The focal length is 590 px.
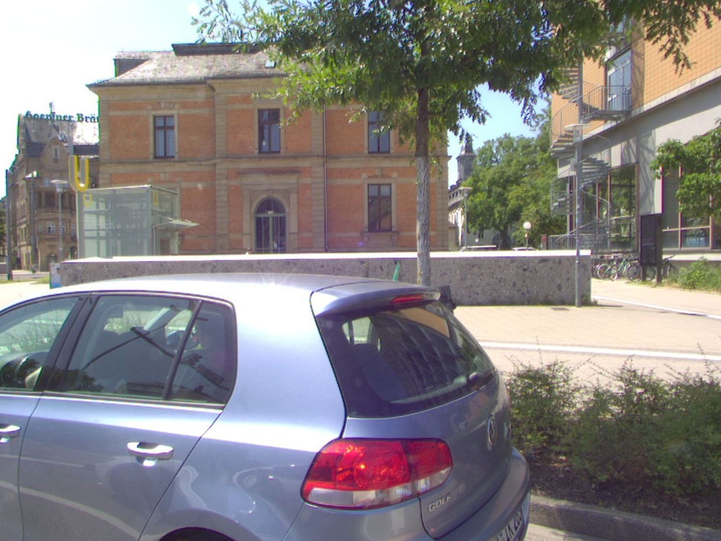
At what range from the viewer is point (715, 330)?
10.8 meters

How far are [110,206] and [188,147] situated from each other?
9.88 m

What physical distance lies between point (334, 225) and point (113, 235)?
12936 millimetres

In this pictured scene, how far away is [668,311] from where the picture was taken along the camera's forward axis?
1425 centimetres

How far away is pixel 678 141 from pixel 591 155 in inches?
529

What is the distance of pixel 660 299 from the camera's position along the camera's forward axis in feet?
58.2

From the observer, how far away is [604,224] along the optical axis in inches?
1231

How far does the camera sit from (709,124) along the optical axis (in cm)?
2419

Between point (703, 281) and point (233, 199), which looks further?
point (233, 199)

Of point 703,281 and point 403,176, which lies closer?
point 703,281

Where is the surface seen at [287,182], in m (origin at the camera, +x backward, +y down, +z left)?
(-32.27, -4.67, 4.15)

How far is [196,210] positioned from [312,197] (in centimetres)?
679

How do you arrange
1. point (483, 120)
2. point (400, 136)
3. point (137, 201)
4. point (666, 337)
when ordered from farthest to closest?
point (137, 201) > point (666, 337) > point (483, 120) > point (400, 136)

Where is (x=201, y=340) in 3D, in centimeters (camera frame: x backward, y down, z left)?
(-340, 40, 95)

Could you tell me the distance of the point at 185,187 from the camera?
108 feet

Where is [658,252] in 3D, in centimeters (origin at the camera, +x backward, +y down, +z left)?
(-2262, -66, -1087)

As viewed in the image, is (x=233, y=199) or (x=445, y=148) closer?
(x=445, y=148)

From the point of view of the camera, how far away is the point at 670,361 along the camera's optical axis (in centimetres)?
791

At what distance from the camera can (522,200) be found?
69.9m

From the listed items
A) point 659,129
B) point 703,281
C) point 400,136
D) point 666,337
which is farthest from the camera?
point 659,129

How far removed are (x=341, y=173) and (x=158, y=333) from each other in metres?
29.7

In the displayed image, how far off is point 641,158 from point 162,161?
25023 millimetres

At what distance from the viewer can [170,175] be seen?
32842 millimetres
